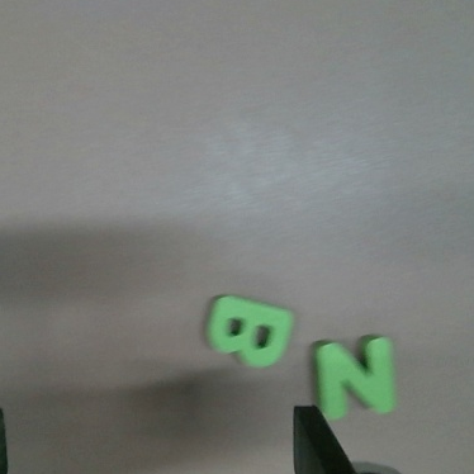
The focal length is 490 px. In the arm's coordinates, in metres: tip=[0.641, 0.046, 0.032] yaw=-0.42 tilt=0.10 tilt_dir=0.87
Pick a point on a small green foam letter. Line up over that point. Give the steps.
Small green foam letter: pixel (339, 373)
Going straight down, the gripper lands at: (153, 378)
Gap right in the picture: about 0.075 m
Gap up in the picture: about 0.002 m
Picture right, in the arm's axes = (cos(yaw), sin(yaw)) = (cos(-0.42), sin(-0.42)) = (0.913, -0.408)
Picture up, in the arm's axes = (-sin(yaw), cos(yaw)) = (0.408, 0.913)
Move = gap right * picture right + gap up * picture up = 0.075 * (0.913, -0.408) + 0.002 * (0.408, 0.913) = (0.069, -0.029) m
New position = tip + move = (0.641, 0.046) + (0.069, -0.029) = (0.710, 0.017) m
Distance to move = sqrt(0.069^2 + (-0.029)^2) = 0.075 m
Lined up to begin with (within 0.02 m)? 0.075 >= 0.02, so no
